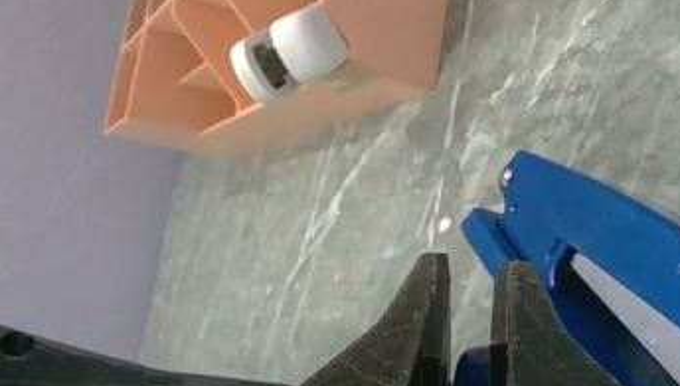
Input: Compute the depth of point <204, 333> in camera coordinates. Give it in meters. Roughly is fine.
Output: 0.64 meters
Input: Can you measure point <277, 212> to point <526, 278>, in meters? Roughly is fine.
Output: 0.42 meters
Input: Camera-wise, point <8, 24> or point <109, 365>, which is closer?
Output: point <109, 365>
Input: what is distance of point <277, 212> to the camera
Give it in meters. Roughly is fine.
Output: 0.55 meters
